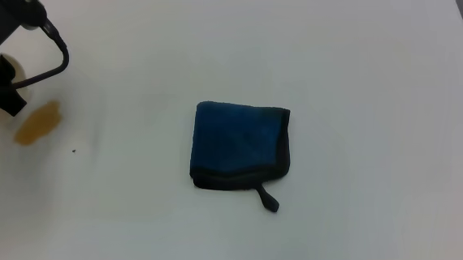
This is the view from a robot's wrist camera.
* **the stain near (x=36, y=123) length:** 6.7 centimetres.
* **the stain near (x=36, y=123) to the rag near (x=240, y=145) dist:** 26.0 centimetres.
